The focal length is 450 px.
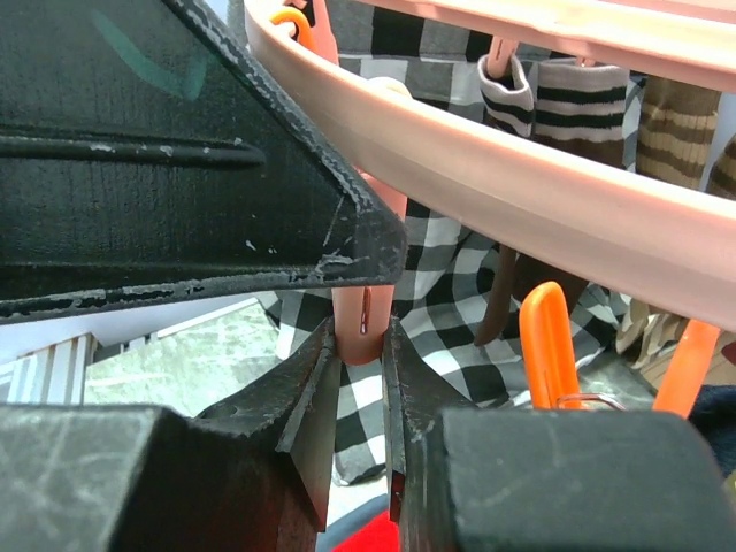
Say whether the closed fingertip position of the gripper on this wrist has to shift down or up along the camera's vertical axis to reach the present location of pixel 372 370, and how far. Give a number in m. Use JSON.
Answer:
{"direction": "down", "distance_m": 0.096}

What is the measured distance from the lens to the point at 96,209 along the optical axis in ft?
0.228

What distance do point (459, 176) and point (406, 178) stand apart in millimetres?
13

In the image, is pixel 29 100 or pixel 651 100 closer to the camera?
pixel 29 100

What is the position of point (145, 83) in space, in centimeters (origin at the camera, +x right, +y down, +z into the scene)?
(-3.5, -2.9, 6.8)

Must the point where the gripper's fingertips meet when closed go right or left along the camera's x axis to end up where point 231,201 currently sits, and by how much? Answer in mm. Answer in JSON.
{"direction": "left", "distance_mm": 19}

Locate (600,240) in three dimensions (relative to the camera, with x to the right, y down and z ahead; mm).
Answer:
(36, -5, 71)

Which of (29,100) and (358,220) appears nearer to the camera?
(29,100)

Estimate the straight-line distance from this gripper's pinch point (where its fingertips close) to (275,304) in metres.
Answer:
0.373

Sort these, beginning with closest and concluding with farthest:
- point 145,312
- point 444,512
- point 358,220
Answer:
point 444,512
point 358,220
point 145,312

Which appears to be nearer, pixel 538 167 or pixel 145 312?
pixel 538 167

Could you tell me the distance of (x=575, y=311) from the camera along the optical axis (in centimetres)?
53.9

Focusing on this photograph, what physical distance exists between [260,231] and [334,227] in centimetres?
1.3

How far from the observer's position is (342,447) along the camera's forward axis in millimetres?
464

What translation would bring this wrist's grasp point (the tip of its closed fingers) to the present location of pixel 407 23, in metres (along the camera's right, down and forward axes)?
(0.028, -0.202, 0.179)

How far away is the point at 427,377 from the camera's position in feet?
0.308

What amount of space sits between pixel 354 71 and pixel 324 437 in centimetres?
31.6

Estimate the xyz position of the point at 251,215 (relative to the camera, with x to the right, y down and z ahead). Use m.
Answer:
(-0.022, -0.010, 0.078)

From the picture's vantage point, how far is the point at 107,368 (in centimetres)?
58.3

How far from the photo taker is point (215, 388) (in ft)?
1.788

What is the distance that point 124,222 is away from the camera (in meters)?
0.071

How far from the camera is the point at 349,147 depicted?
0.098m

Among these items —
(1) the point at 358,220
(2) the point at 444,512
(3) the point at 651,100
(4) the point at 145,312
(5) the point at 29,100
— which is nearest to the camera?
(2) the point at 444,512

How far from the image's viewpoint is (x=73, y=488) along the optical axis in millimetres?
30

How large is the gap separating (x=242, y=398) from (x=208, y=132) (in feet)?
0.153

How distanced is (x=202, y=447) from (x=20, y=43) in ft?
0.206
